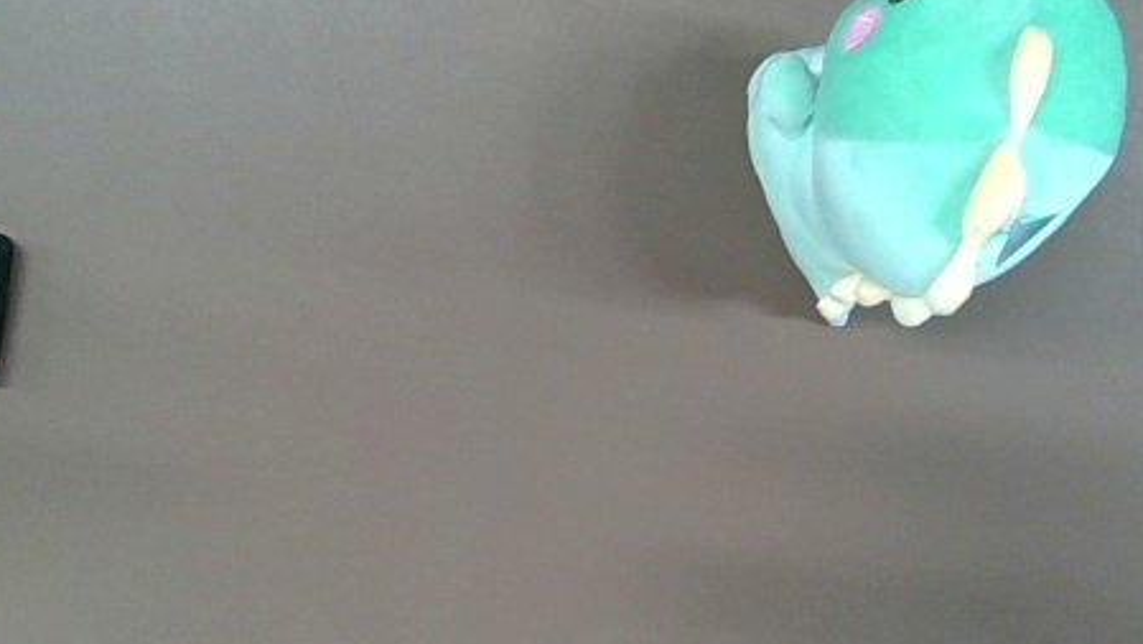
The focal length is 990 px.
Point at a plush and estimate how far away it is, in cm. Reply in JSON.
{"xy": [925, 146], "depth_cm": 33.4}
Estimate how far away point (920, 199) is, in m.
0.34
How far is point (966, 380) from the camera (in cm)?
51.7
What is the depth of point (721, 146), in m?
0.50
